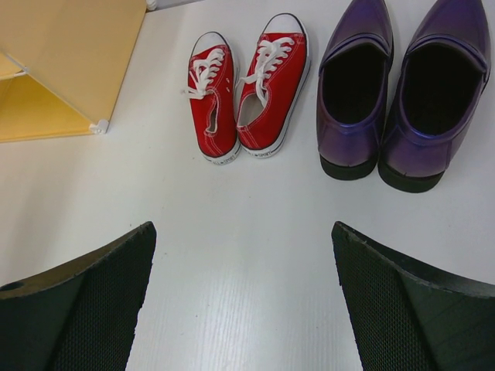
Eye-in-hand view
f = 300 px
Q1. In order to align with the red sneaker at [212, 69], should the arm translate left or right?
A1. left

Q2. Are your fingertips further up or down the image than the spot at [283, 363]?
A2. up

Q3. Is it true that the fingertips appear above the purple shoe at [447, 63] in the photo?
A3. no

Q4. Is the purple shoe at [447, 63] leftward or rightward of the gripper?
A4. right

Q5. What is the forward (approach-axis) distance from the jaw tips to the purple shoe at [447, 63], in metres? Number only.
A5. 0.226

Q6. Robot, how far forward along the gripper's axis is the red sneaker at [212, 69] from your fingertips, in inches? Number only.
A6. 13.9

